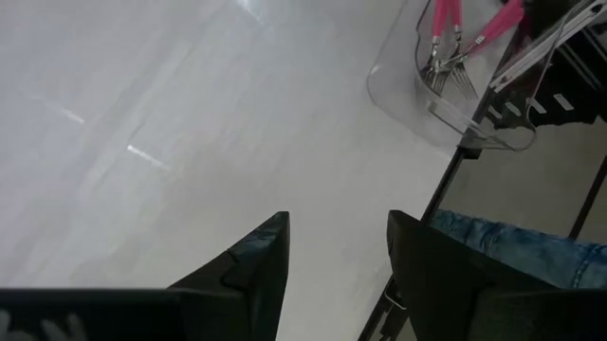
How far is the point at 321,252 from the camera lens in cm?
36.0

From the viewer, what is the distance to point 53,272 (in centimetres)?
27.5

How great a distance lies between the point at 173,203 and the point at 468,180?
1548 mm

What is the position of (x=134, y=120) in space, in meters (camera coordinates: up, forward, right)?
(0.050, 0.291, -0.164)

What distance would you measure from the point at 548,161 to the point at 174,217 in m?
2.059

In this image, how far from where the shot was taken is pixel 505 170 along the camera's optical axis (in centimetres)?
160.9

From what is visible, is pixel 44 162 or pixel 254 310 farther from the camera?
pixel 44 162

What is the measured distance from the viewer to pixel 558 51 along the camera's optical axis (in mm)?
465

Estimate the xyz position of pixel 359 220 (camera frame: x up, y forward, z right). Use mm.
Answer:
(-57, 375, 66)

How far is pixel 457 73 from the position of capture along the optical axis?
1.333 feet

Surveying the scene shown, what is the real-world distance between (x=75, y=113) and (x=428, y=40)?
404 millimetres

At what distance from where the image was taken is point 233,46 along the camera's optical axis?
0.318m

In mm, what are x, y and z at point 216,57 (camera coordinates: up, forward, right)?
(119, 313, -91)

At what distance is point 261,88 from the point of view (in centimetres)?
32.9

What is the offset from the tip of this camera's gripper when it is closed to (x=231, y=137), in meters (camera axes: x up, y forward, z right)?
(0.056, 0.212, -0.088)

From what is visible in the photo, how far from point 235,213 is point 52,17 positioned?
240 mm

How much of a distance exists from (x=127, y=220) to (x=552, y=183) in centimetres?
212.4

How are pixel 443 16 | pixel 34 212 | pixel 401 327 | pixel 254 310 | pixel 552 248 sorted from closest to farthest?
pixel 254 310
pixel 34 212
pixel 401 327
pixel 443 16
pixel 552 248

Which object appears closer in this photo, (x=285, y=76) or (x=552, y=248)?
(x=285, y=76)

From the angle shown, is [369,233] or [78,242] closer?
[78,242]

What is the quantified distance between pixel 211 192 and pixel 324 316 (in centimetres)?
19.9

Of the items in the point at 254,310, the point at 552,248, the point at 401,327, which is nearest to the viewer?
the point at 254,310

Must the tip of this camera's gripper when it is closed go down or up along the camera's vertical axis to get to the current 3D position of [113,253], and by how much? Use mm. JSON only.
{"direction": "down", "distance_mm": 57}

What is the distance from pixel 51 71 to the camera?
268 mm

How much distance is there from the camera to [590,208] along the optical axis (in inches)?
71.96

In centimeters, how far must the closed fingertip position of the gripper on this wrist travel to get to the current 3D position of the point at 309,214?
24.6

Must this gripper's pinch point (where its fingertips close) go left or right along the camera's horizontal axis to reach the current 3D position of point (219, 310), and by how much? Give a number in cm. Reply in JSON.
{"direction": "left", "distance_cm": 2.3}
